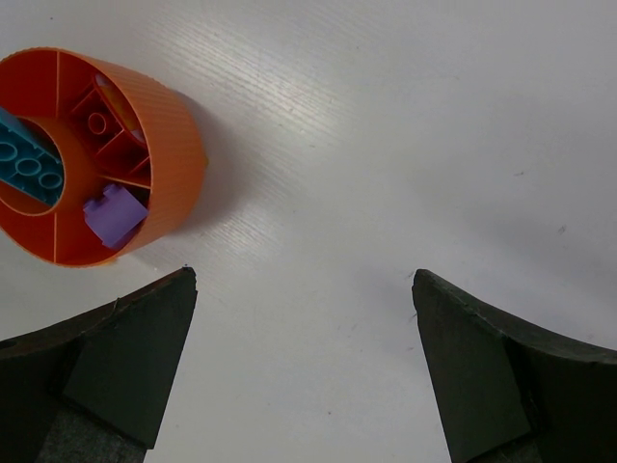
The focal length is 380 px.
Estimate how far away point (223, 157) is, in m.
0.33
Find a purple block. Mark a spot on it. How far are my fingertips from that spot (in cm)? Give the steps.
Where the fingertips would meet: pixel (302, 276), depth ≈ 14.9 cm
Purple block: pixel (114, 216), depth ≈ 23.5 cm
Ahead = object depth - fingertip depth = 23.5 - 14.9 = 8.6 cm
Right of the fingertips ≈ -12.0 cm
Down from the fingertips ≈ -2.7 cm
Straight-line distance = sqrt(ahead^2 + right^2 + down^2) = sqrt(8.6^2 + (-12.0)^2 + (-2.7)^2) = 15.0 cm
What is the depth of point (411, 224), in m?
0.31
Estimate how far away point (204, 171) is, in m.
0.33
